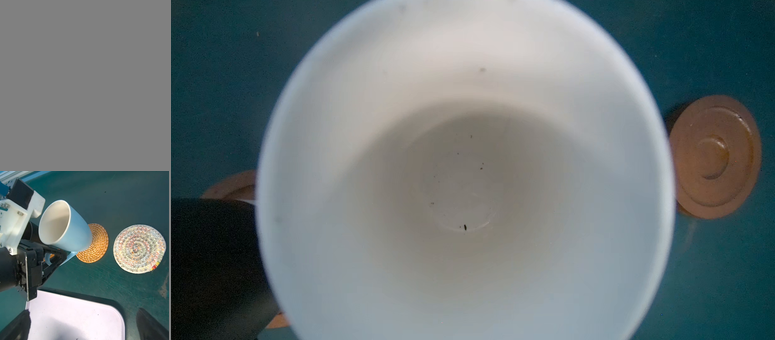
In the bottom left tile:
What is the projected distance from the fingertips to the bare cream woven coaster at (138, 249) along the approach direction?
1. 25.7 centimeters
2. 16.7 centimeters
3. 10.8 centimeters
2. 16.7 centimeters
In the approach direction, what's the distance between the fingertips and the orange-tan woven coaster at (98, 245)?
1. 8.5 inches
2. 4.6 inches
1. 8.5 inches
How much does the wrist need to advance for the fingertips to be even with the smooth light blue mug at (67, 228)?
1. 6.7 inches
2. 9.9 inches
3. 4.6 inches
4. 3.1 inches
3. 4.6 inches
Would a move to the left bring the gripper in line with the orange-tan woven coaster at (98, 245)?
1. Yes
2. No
2. No
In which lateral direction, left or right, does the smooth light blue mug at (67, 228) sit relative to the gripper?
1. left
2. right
1. left
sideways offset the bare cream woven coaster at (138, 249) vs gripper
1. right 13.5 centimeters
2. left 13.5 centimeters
1. right 13.5 centimeters
